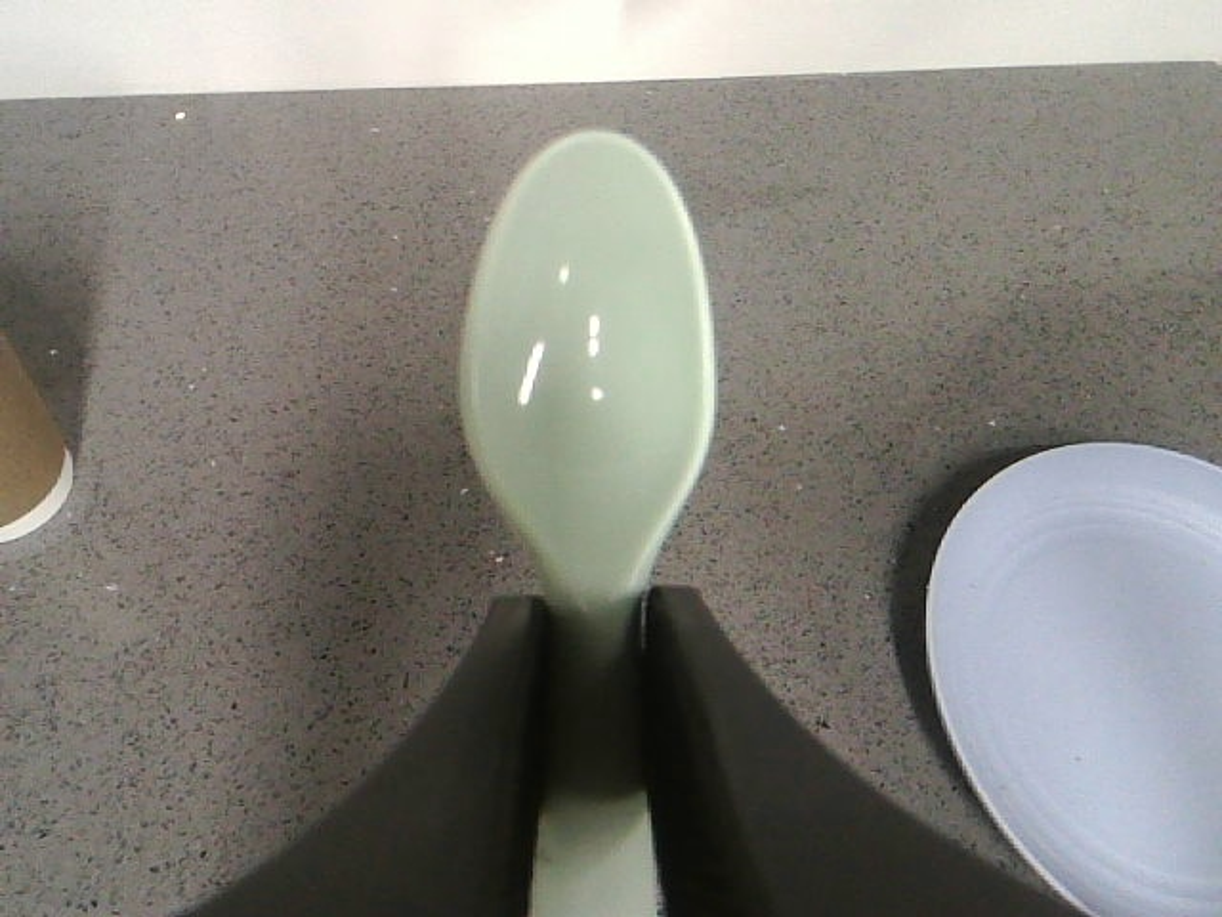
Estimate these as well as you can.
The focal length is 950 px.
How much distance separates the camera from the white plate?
That's 0.424 m.
